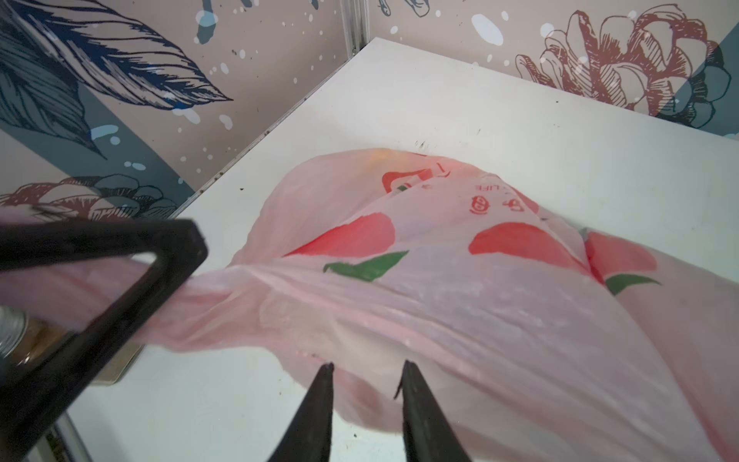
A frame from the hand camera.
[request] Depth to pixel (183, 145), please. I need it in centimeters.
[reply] Around 41 centimeters
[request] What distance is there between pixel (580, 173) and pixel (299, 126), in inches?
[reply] Around 17 inches
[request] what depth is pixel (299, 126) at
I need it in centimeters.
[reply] Around 44 centimeters
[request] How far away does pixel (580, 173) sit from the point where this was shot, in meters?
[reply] Around 0.35 meters
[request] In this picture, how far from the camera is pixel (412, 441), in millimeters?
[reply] Around 73 millimeters
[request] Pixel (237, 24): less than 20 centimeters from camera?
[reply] No
